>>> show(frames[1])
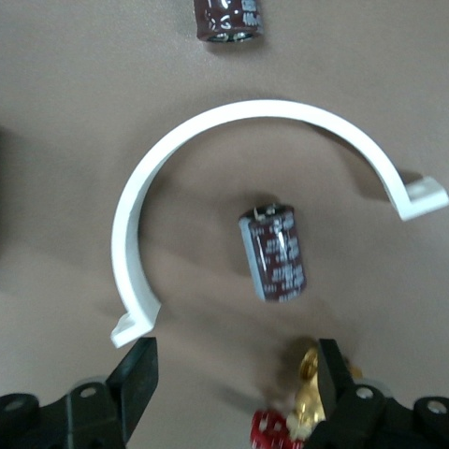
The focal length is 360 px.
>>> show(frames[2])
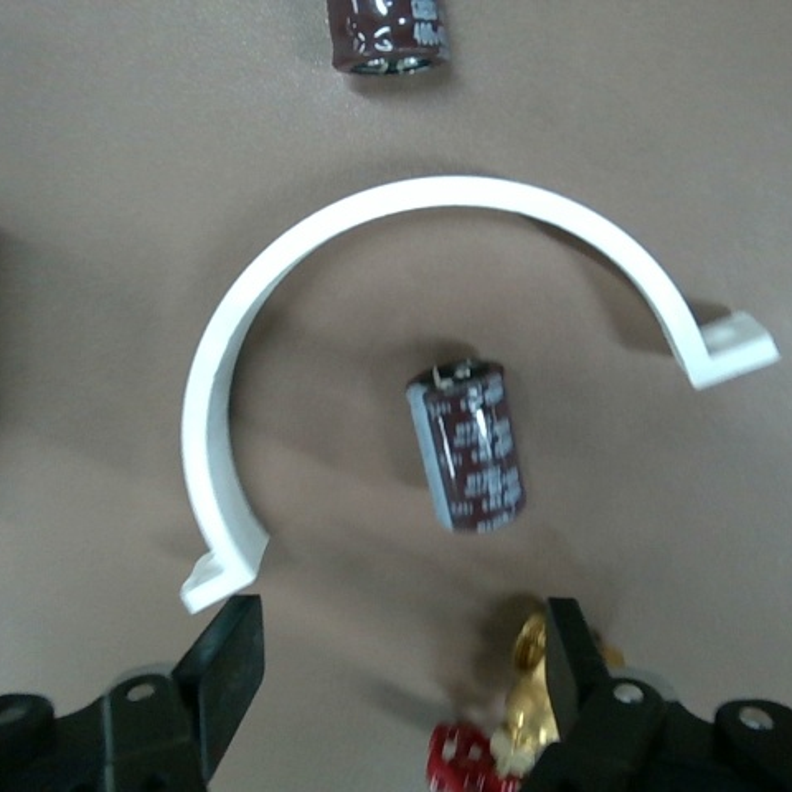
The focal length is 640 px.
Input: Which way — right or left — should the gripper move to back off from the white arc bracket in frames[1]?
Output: Left
